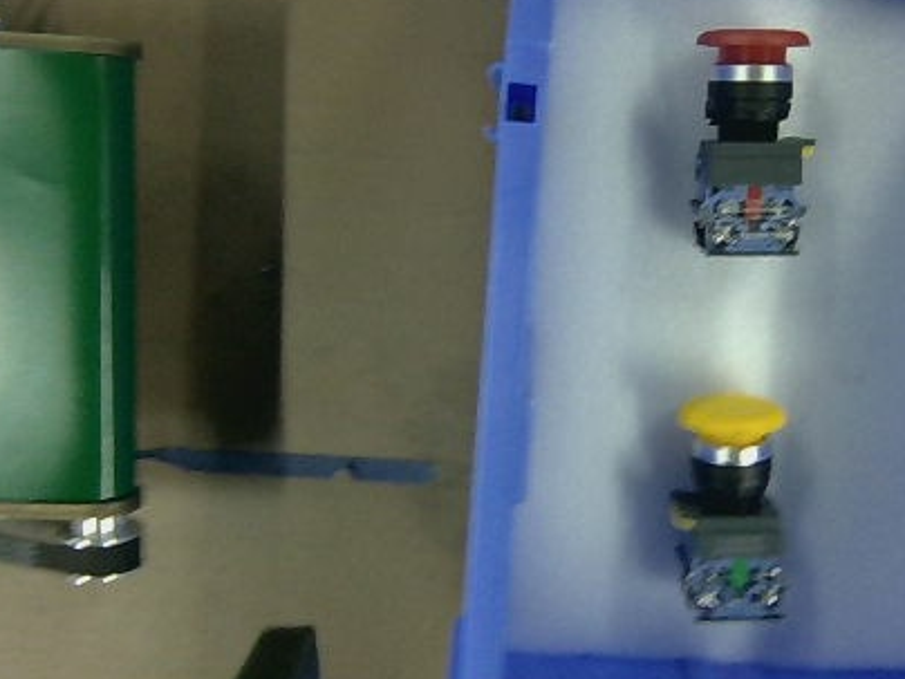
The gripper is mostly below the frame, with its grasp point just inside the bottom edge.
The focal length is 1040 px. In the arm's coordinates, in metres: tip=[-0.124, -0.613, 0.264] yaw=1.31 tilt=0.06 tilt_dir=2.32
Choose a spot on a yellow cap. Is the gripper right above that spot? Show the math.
Yellow cap: pixel (720, 417)
Spot straight below the gripper: (570, 398)
Gap right in the picture: about 0.052 m
Gap up in the picture: about -0.004 m
Picture right, in the arm's axes = (cos(yaw), sin(yaw)) = (cos(1.31), sin(1.31)) = (0.258, 0.966)
Picture up, in the arm's axes = (-sin(yaw), cos(yaw)) = (-0.966, 0.258)
Move = gap right * picture right + gap up * picture up = 0.052 * (0.258, 0.966) + (-0.004) * (-0.966, 0.258) = (0.017, 0.049) m
New position = tip + move = (-0.124, -0.613) + (0.017, 0.049) = (-0.107, -0.564) m
Length of the move = sqrt(0.017^2 + 0.049^2) = 0.052 m
Lined up (within 0.02 m)? 0.052 >= 0.02, so no
